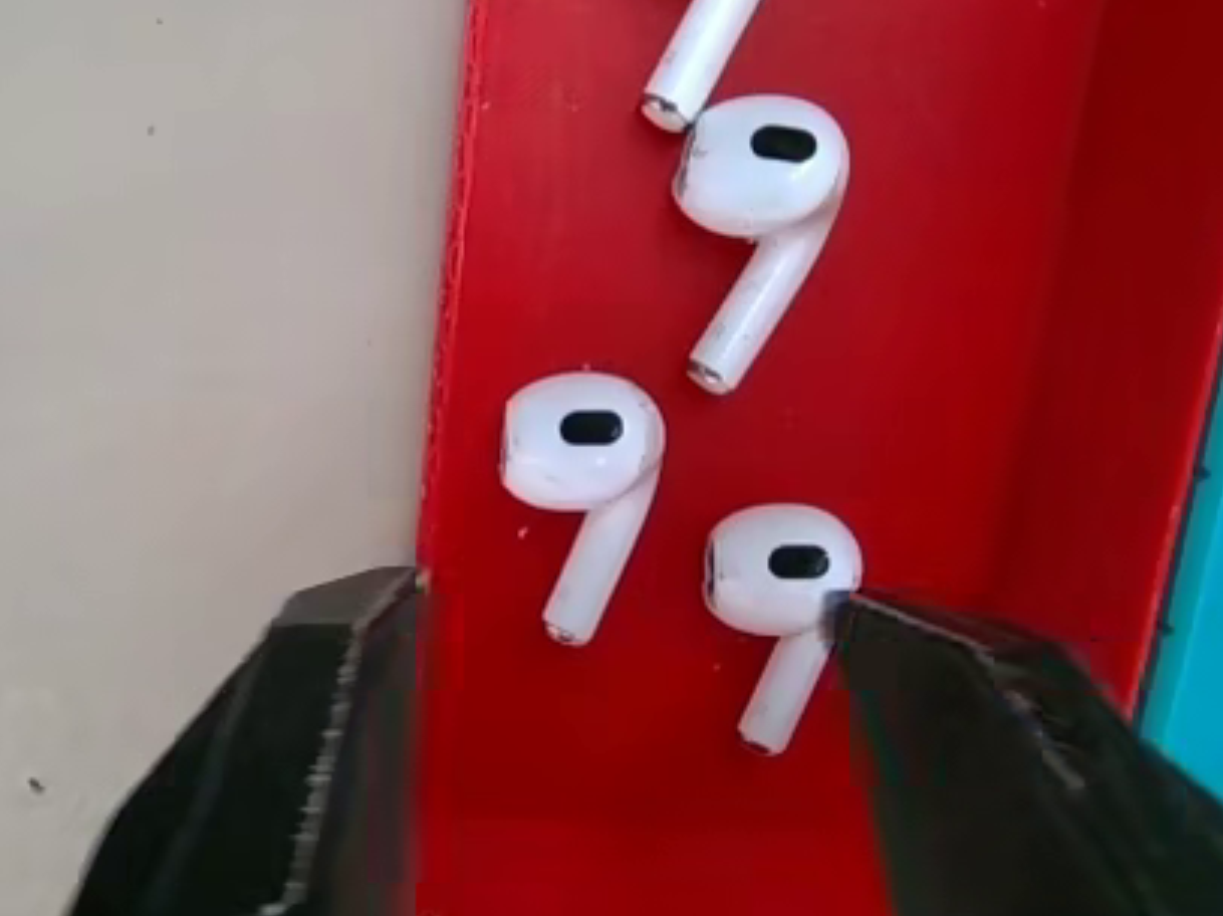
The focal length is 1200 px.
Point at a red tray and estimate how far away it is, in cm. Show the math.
Position in the image: (1037, 19)
Endpoints: (437, 357), (1199, 426)
Size in the image = sqrt((1199 - 437)**2 + (426 - 357)**2) = 765 px
Actual size ~ 7.7 cm
Depth = focal length * actual size / size in the image = 1200 * 7.7 / 765 = 12.1 cm
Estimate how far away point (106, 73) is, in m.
0.13
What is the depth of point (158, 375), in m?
0.13
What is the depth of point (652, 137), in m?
0.13
